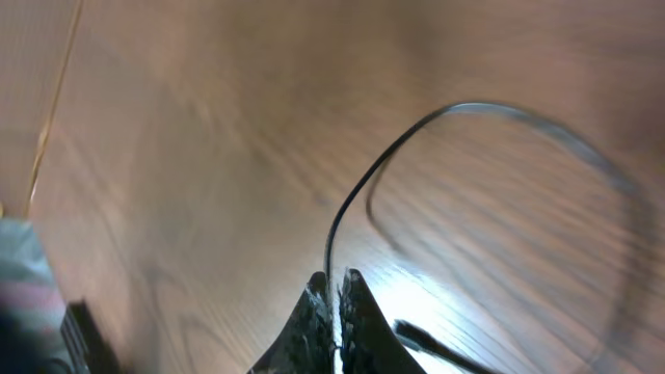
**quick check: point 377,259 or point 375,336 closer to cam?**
point 375,336

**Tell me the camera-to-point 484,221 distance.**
20.9 centimeters

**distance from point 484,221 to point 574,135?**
6.8 centimeters

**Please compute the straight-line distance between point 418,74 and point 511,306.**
16.3 centimeters

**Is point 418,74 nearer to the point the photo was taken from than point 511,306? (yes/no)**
no

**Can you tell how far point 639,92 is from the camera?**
17.1 centimeters

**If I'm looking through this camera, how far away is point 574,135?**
18.5 centimeters

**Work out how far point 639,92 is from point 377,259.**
17.7 centimeters

